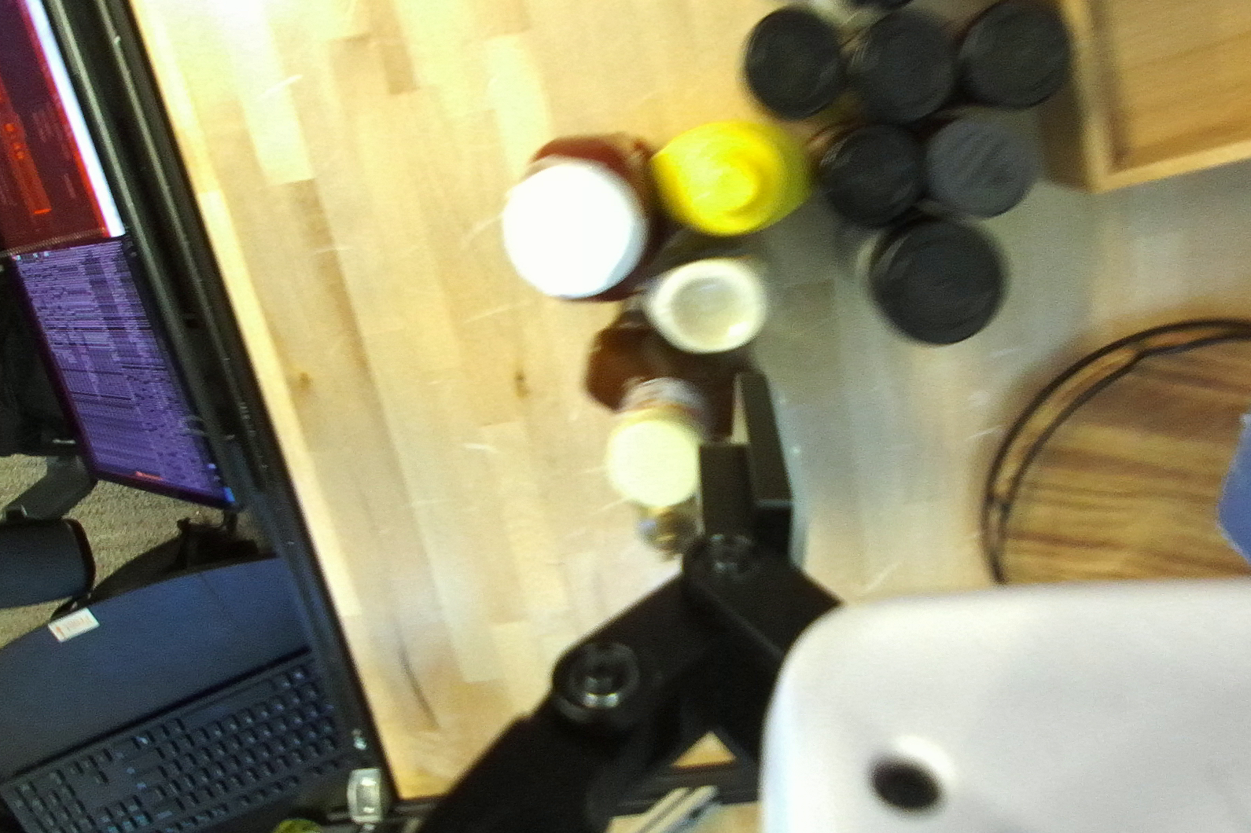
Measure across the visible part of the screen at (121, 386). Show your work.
Physical size ≈ 16.9 cm
Opposite edges: (66, 248), (165, 493)
Size in pixels = √((165 − 66)² + (493 − 248)²) = 264 px
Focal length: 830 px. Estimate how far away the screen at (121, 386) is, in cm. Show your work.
Depth = focal length × physical size / size in pixels = 830 × 16.9 / 264 = 53.1 cm
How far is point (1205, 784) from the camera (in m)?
0.06
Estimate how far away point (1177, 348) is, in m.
0.45
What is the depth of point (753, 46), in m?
0.34
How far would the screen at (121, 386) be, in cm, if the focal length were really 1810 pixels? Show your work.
Depth = focal length × physical size / size in pixels = 1810 × 16.9 / 264 = 115.9 cm
